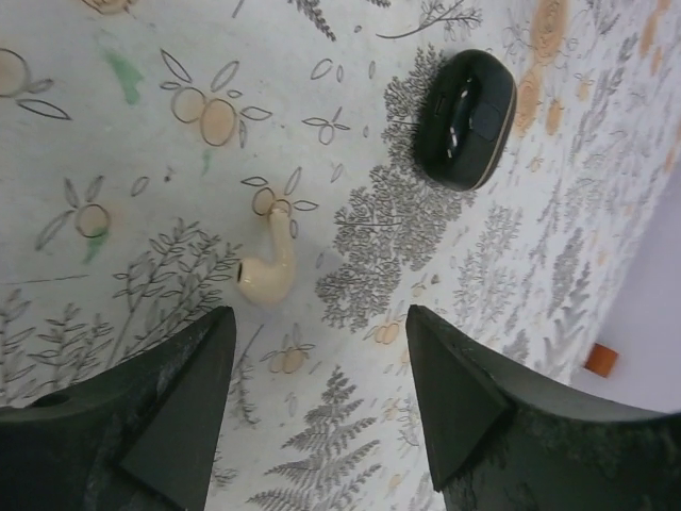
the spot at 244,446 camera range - 0.174 meters.
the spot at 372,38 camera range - 0.160 meters.
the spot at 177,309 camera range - 0.137 meters.
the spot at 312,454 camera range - 0.206 meters.
